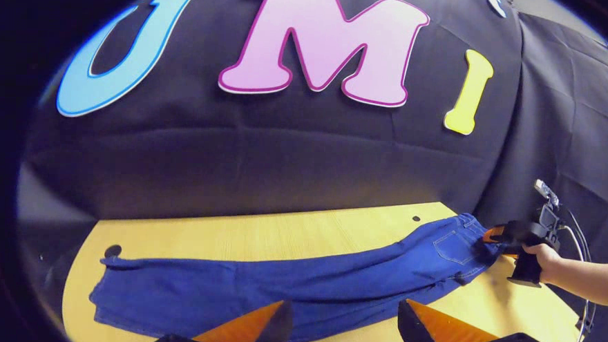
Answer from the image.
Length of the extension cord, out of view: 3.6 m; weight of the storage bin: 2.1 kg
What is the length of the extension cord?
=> 3.6 m
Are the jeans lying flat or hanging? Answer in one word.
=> Flat
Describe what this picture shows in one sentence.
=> A pair of blue jeans lies across a light wooden table in front of a black cloth backdrop with colorful letters, while a person's hand holds a black and orange gripper at the right end of the jeans.
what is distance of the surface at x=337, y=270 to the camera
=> 357 millimetres
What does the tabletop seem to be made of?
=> Light-colored wood
